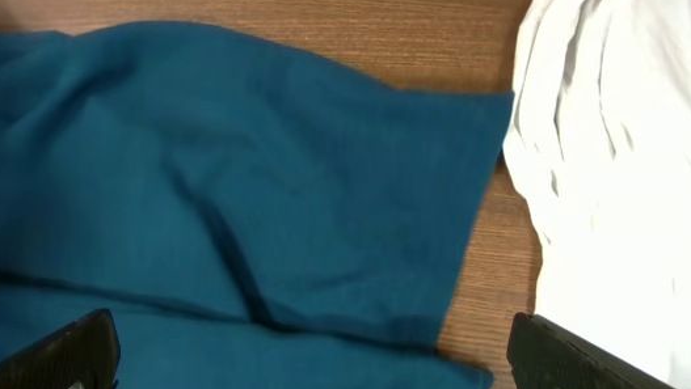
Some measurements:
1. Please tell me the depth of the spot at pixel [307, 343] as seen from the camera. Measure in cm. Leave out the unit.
29.4
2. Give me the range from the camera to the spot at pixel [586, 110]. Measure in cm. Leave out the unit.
27.7
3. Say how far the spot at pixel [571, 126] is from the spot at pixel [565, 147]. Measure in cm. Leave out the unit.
1.5
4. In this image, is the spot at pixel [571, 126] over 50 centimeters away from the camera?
nope
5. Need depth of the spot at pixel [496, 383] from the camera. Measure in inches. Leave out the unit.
11.1
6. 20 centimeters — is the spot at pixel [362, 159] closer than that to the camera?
nope
